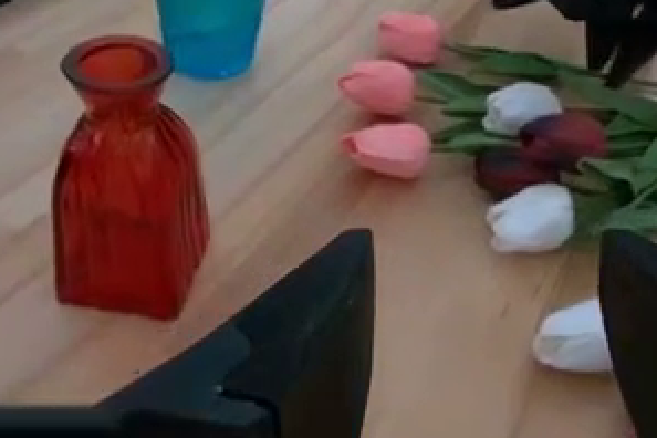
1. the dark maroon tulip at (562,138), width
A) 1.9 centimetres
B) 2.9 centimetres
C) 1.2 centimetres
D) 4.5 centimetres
D
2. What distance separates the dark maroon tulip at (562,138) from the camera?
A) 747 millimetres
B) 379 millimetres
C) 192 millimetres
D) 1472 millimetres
B
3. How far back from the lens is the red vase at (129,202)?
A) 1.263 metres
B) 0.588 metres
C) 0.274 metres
C
